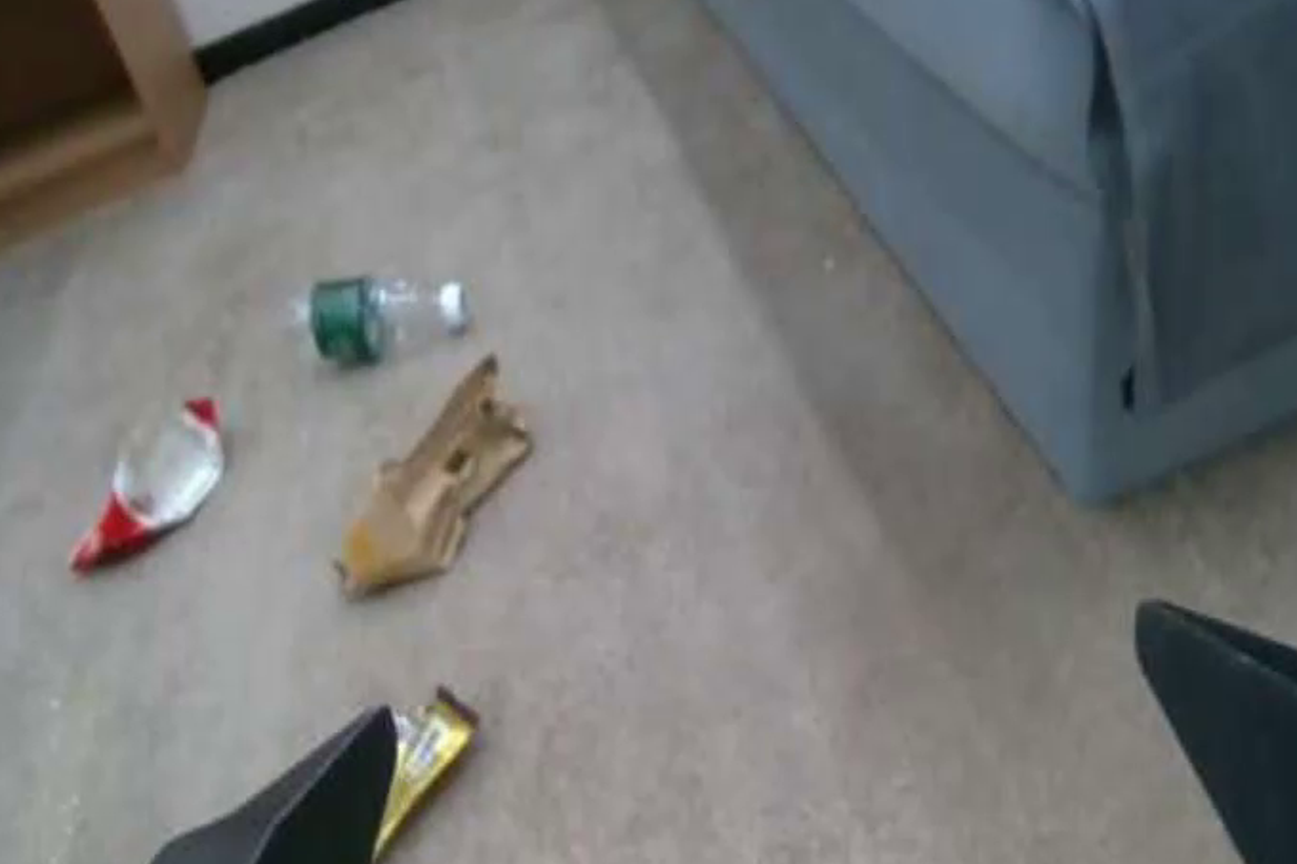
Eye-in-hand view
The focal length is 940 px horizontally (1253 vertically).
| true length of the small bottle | 15 cm |
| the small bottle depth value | 90 cm |
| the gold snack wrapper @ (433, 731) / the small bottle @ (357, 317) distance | 42 cm |
